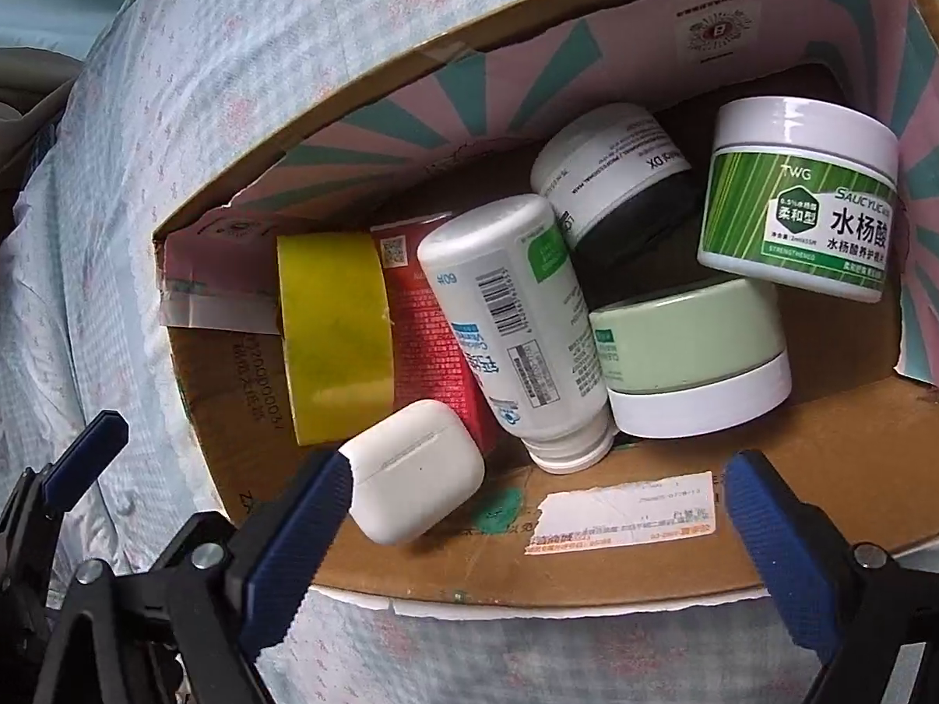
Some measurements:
Facing the camera, which way do I nudge the yellow tape roll so it gets nearer the white pill bottle at x=496, y=266, my right or left?
left
If the image is cropped to the columns between its right edge and the white pill bottle at x=496, y=266's center, is the yellow tape roll's center inside the crop?
no
